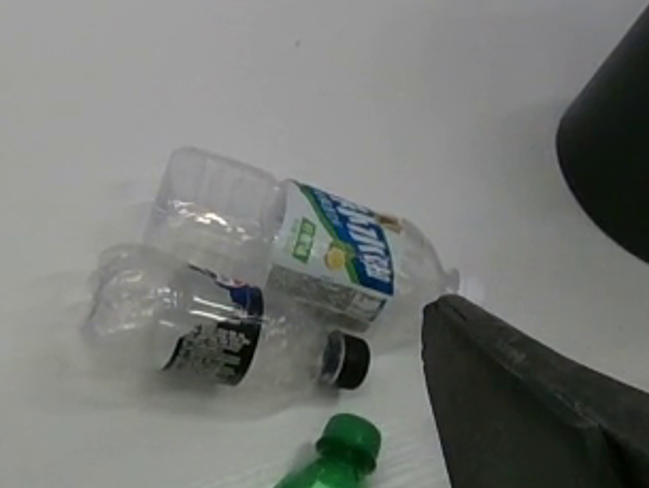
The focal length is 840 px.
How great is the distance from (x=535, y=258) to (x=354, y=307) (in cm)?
17.6

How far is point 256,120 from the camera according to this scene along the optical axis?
0.568 m

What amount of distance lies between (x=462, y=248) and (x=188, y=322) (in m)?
0.228

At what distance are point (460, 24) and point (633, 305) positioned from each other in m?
0.265

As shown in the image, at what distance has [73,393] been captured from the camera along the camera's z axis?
1.395ft

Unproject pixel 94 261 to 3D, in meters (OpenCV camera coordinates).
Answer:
(-0.133, 0.010, 0.470)

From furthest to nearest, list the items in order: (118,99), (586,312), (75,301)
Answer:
(586,312), (118,99), (75,301)

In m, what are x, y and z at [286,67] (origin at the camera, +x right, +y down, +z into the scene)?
(-0.029, -0.129, 0.606)

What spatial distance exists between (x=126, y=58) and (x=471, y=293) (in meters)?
0.278

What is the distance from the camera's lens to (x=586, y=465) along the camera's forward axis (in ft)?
0.297

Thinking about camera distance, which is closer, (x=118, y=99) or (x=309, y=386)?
(x=309, y=386)

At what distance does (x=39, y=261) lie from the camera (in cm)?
45.8

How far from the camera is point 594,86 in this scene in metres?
0.625

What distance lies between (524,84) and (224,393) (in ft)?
1.231

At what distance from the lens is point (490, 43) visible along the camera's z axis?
697mm

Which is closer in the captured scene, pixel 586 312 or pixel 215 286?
pixel 215 286

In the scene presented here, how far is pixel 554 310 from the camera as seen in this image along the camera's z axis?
0.566m

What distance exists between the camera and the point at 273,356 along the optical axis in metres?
0.427

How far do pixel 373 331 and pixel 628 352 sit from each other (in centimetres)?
18.7

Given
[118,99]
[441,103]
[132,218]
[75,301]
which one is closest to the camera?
[75,301]

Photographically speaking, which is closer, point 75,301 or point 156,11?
point 75,301

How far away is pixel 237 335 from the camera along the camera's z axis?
41.5 cm

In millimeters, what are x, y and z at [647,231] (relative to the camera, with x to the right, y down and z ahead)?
(220, -9, 599)
